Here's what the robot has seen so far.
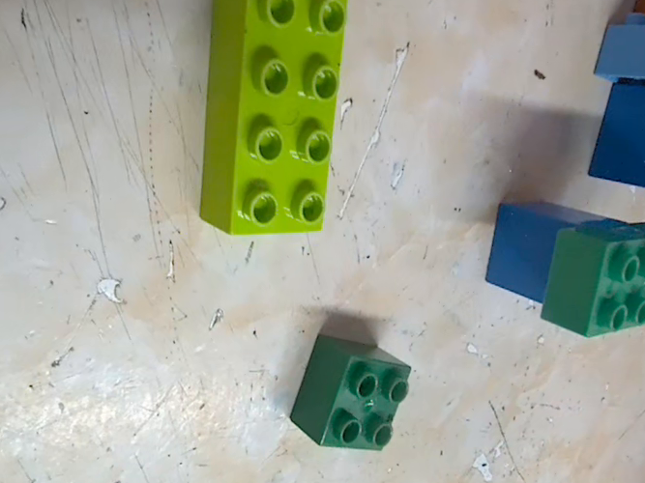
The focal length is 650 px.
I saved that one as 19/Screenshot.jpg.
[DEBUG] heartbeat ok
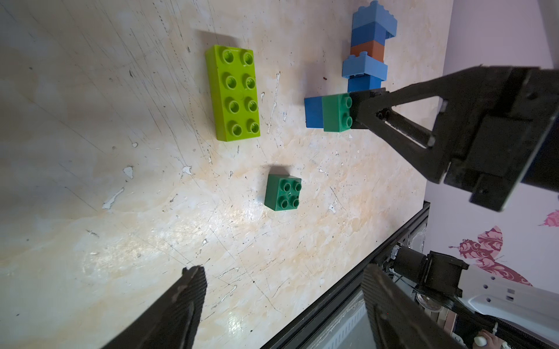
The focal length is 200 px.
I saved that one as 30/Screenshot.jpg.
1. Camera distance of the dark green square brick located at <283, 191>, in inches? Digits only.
8
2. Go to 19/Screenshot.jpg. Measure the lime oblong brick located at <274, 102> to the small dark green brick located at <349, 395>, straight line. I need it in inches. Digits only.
4
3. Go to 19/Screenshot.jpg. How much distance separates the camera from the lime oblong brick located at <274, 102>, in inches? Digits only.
7
